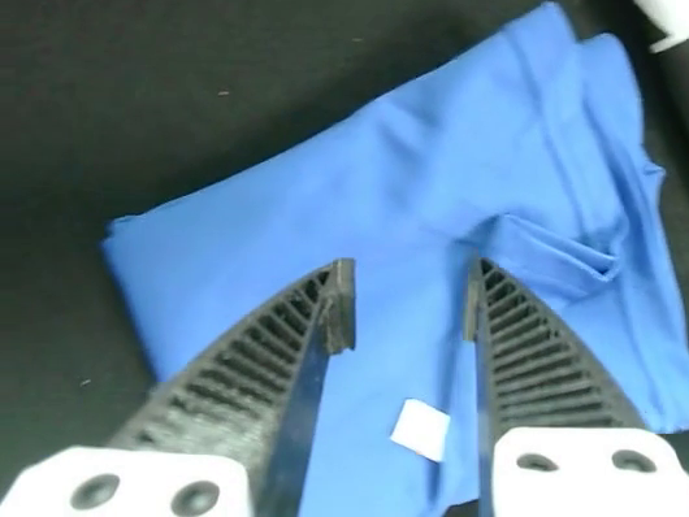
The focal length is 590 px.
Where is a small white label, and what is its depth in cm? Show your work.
Position in the image: (419, 425)
Endpoints: (398, 418), (445, 439)
Span in the image = sqrt((445 - 398)^2 + (439 - 418)^2) = 51 px
Physical span ≈ 2.0 cm
Depth = focal length * physical span / span in the image = 590 * 2.0 / 51 = 23.1 cm
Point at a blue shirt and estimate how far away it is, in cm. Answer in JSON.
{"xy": [391, 192], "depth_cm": 24.2}
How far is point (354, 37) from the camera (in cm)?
26.4
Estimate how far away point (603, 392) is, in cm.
9.1
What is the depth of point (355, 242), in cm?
24.0
